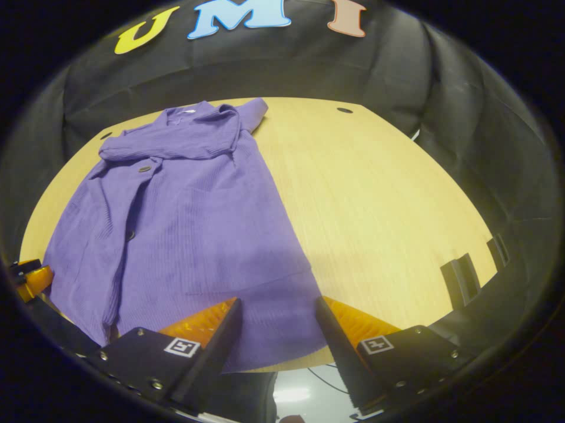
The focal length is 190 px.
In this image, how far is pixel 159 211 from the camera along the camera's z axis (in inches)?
7.40

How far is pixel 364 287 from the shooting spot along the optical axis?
0.538 ft

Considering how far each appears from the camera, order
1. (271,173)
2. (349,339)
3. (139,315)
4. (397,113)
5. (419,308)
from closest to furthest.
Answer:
(349,339), (139,315), (419,308), (271,173), (397,113)

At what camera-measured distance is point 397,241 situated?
0.666 ft

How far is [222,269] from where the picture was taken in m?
0.157

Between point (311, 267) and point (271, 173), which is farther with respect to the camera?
point (271, 173)

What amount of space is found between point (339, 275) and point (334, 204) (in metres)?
0.104

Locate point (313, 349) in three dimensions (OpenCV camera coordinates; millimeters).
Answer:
(26, 128, 114)

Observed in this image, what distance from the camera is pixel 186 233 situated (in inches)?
6.79

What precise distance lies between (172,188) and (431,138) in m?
0.904

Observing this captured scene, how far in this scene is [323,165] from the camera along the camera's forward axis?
0.292 m

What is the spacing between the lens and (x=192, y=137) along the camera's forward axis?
27.9cm

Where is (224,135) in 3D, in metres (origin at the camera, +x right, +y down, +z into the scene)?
(-0.092, -0.139, 0.271)

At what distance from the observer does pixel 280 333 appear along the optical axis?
12.3cm

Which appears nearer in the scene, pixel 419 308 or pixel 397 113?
pixel 419 308

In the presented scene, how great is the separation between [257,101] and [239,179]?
242 mm

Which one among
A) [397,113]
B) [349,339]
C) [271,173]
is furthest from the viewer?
[397,113]

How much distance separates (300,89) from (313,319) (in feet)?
2.491

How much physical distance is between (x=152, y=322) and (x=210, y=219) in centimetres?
13.6

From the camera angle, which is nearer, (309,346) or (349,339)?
(349,339)

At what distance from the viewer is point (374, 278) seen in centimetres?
17.1

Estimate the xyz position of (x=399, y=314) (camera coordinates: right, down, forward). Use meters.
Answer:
(0.123, 0.120, 0.141)

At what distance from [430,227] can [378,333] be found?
0.747 ft
